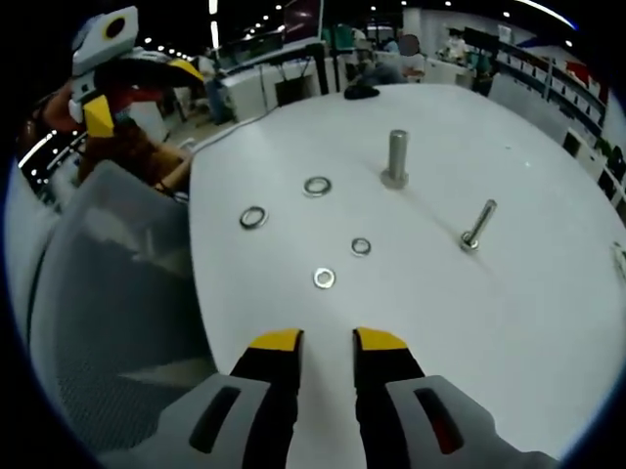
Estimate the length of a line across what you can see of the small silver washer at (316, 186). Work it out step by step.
Actual size ≈ 3.2 cm
Edge pixels: (304, 186), (331, 186)
Size in pixels = 331 − 304 = 27 px
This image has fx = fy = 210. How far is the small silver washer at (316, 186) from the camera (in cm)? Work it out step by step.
Depth = focal length × actual size / size in pixels = 210 × 3.2 / 27 = 24.9 cm
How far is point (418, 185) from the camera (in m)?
0.221
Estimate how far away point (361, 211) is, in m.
0.207
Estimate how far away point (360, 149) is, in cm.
28.1
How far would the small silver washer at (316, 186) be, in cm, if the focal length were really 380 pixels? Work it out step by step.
Depth = focal length × actual size / size in pixels = 380 × 3.2 / 27 = 45.0 cm
